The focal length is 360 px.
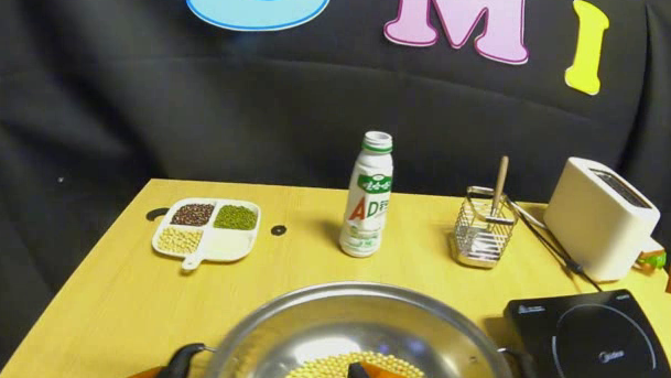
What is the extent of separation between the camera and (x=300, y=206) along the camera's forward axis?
66.7cm

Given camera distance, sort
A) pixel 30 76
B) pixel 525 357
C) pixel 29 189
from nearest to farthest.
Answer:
pixel 525 357 < pixel 30 76 < pixel 29 189

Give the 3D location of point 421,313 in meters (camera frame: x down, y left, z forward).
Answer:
(0.151, -0.101, 0.360)

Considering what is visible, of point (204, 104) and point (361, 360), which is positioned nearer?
point (361, 360)

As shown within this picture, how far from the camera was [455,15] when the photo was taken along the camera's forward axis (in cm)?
65.2

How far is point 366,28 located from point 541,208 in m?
0.597

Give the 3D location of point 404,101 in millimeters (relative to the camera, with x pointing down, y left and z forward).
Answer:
(-210, -155, 731)

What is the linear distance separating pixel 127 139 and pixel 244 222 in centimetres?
35.1

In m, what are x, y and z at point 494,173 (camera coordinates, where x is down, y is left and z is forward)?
(-0.049, -0.411, 0.842)

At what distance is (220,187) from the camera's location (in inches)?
27.47

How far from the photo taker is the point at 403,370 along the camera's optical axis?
1.147 ft

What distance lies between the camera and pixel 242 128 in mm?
700

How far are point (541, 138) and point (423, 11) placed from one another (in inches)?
18.65

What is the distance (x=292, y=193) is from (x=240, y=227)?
0.188 metres

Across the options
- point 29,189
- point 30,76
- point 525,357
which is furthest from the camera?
point 29,189

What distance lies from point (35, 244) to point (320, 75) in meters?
0.845

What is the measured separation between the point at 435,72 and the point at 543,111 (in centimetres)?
33.9

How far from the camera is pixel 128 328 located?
337 mm

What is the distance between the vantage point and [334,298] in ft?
1.189

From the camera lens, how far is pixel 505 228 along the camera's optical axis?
1.743ft

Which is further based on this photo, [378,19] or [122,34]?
[378,19]

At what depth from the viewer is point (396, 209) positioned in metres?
0.696

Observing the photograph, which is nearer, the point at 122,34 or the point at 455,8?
the point at 122,34
